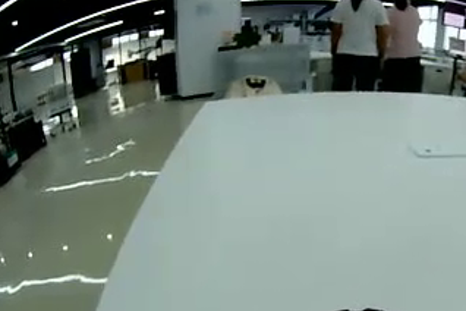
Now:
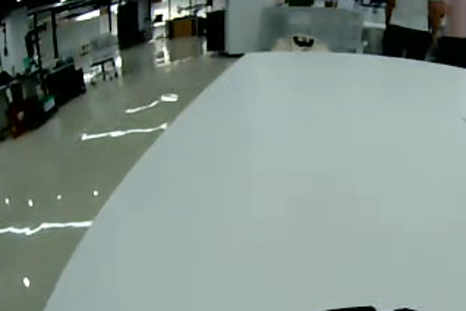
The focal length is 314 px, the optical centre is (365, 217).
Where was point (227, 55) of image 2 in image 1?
[181, 97]
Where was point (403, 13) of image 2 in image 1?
[350, 41]
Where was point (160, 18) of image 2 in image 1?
[112, 63]
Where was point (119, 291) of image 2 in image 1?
out of view
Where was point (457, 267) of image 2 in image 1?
[418, 275]
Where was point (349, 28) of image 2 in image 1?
[297, 62]
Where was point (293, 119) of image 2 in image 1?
[264, 166]
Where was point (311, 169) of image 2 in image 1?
[288, 211]
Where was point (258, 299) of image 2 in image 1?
out of view
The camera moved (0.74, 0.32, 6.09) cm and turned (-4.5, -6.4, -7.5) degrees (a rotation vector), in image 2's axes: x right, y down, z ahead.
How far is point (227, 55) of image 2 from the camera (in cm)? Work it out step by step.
Same point in image 1: (181, 97)
Lens distortion: too large to triangulate
Depth: about 449.8 cm
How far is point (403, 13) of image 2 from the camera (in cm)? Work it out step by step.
Same point in image 1: (350, 41)
Lens distortion: too large to triangulate
Depth: about 228.9 cm
